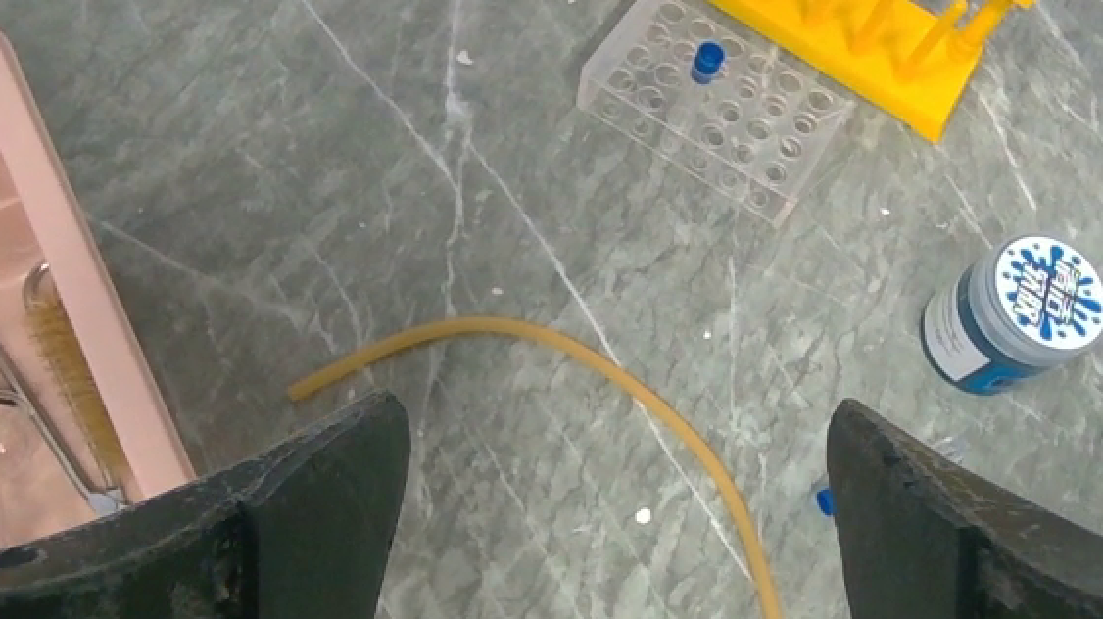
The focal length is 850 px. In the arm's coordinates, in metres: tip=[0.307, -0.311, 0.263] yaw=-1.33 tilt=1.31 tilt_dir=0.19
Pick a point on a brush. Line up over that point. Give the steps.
Brush: at (67, 379)
Going straight down, the gripper lands at: (536, 575)
Gap right in the picture ≈ -0.211 m
Gap up in the picture ≈ 0.076 m
Picture right, in the arm's axes = (cos(yaw), sin(yaw)) = (cos(-1.33), sin(-1.33)) = (0.238, -0.971)
Picture up, in the arm's axes = (-sin(yaw), cos(yaw)) = (0.971, 0.238)
Move = gap right · picture right + gap up · picture up = -0.211 · (0.238, -0.971) + 0.076 · (0.971, 0.238) = (0.024, 0.223) m
Target = tip + move = (0.307, -0.311) + (0.024, 0.223) = (0.331, -0.088) m
Length of the move = √(0.024² + 0.223²) = 0.224 m
Lined up before the move (within 0.02 m)? 0.224 ≥ 0.02, so no
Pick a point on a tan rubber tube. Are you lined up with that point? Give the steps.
Tan rubber tube: at (418, 335)
Going straight down, the gripper lands at: (536, 575)
Gap right in the picture ≈ -0.063 m
Gap up in the picture ≈ 0.107 m
Picture right, in the arm's axes = (cos(yaw), sin(yaw)) = (cos(-1.33), sin(-1.33)) = (0.238, -0.971)
Picture up, in the arm's axes = (-sin(yaw), cos(yaw)) = (0.971, 0.238)
Move = gap right · picture right + gap up · picture up = -0.063 · (0.238, -0.971) + 0.107 · (0.971, 0.238) = (0.089, 0.087) m
Target = tip + move = (0.307, -0.311) + (0.089, 0.087) = (0.396, -0.224) m
Length of the move = √(0.089² + 0.087²) = 0.124 m
Lined up (within 0.02 m)? 0.124 ≥ 0.02, so no
